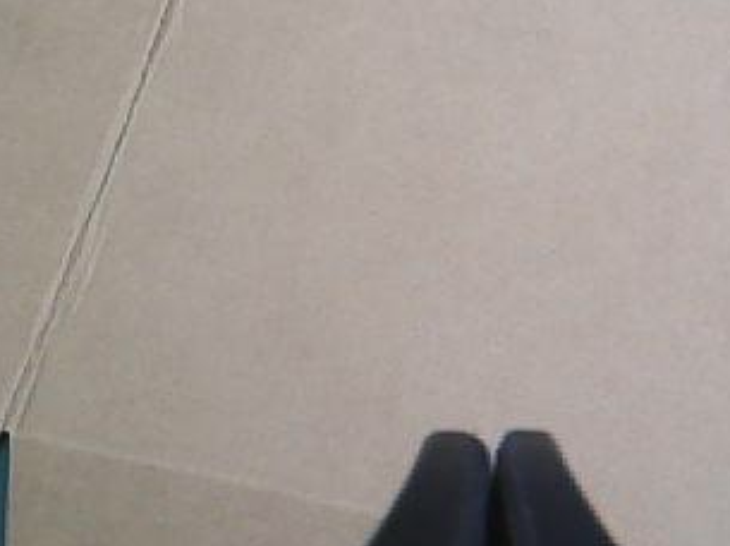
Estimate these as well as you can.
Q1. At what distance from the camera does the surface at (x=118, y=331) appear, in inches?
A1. About 13.9 in.

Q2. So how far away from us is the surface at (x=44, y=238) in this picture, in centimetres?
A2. Estimated at 36.1 cm.

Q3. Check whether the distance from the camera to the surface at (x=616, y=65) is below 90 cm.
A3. Yes.

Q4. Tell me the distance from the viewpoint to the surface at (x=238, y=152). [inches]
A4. The depth is 14.6 in.

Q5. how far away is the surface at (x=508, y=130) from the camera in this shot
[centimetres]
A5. It's 37.8 cm away.

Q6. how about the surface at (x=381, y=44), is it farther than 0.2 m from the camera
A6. Yes.

